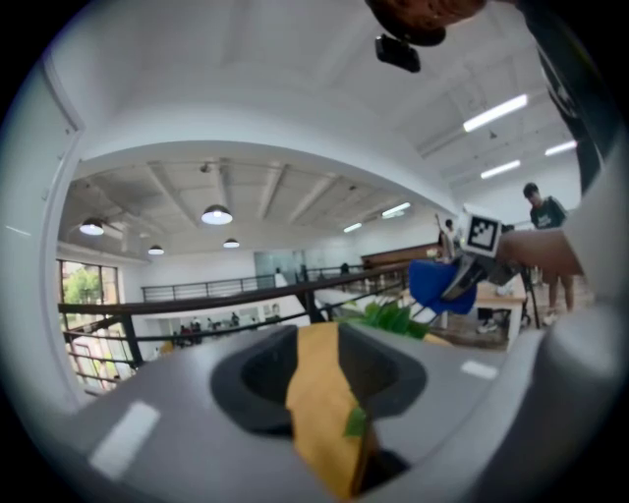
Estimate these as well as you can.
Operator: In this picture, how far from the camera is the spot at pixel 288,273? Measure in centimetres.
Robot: 702.8 cm
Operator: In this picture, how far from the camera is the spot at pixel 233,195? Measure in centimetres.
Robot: 440.6 cm
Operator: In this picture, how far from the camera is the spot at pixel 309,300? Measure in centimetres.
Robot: 112.5 cm
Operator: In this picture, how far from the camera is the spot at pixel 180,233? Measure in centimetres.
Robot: 502.8 cm
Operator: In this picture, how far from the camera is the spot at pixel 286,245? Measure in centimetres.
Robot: 713.0 cm
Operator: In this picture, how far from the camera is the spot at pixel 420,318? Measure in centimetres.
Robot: 189.7 cm
